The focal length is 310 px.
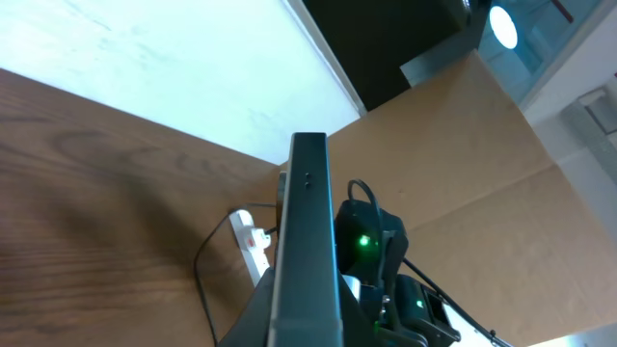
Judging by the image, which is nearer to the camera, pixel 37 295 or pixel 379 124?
pixel 37 295

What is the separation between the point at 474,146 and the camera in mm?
941

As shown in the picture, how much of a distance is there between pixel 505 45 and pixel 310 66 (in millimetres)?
3054

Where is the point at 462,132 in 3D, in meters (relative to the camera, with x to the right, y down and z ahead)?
(0.466, -0.128, 0.961)

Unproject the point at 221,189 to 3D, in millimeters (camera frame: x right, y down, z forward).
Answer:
(-218, 37, 762)

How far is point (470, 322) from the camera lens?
33.7 centimetres

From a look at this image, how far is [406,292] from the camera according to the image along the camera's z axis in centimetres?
32.1

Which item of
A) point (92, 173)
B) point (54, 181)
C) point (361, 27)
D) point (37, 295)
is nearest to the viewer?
point (37, 295)

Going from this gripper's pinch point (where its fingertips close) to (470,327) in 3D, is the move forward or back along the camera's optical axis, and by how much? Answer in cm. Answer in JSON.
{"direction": "forward", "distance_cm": 23.4}

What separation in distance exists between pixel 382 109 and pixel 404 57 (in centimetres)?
17.9

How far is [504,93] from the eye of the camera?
926 mm

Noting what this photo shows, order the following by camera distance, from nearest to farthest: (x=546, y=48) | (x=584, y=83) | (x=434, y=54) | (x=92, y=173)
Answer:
(x=92, y=173)
(x=434, y=54)
(x=584, y=83)
(x=546, y=48)

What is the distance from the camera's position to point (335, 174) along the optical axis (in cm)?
111.3

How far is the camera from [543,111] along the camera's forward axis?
7.800ft

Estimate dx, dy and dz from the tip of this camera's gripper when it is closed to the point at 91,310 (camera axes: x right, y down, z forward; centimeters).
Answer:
(-26.2, 13.0, 27.6)

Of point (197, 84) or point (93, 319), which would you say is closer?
point (93, 319)

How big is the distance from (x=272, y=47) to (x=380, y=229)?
46.2cm

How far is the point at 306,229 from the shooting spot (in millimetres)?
83

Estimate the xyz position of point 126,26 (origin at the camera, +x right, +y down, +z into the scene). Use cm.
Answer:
(-26.0, -20.8, 43.7)

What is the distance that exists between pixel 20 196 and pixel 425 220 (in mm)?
929

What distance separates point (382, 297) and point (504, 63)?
340.7 centimetres

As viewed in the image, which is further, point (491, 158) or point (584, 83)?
point (584, 83)

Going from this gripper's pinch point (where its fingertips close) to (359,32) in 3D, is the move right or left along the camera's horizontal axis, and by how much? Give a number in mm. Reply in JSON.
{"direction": "right", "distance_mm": 124}

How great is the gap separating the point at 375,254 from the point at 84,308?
34.9 cm

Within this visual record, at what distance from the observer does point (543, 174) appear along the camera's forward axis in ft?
2.834

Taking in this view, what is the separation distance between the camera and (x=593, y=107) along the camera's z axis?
2530mm

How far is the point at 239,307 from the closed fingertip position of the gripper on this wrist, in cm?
58.4
